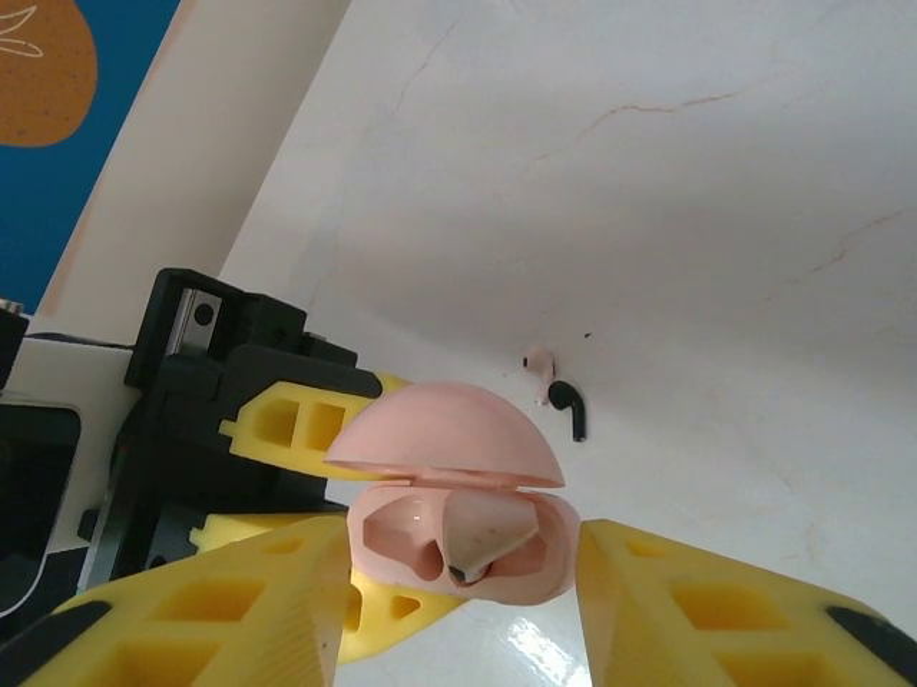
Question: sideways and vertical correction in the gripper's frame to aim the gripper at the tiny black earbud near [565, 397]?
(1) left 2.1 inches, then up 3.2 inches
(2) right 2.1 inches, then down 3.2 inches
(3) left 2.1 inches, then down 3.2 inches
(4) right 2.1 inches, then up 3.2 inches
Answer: 2

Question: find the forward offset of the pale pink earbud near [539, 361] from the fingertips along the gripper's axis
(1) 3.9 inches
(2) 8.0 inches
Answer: 2

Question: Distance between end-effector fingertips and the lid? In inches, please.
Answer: 0.8 inches

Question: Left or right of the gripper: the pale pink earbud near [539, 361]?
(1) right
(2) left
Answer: 1

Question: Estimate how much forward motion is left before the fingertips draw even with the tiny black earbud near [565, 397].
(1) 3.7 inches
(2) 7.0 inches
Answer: 2

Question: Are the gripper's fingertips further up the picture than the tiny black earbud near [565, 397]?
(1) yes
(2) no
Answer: 2

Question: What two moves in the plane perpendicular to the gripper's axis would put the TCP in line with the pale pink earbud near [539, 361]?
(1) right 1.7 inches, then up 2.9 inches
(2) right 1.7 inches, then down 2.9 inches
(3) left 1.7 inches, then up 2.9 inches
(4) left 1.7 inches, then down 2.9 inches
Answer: 2

